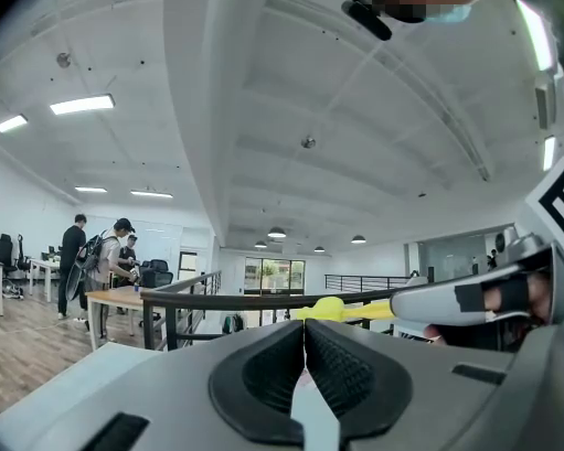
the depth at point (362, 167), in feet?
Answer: 11.9 feet
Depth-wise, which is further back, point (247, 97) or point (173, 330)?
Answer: point (247, 97)
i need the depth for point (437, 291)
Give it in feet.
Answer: 0.3 feet
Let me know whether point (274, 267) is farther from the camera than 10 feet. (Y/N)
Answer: Y
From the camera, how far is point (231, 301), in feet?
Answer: 2.8 feet
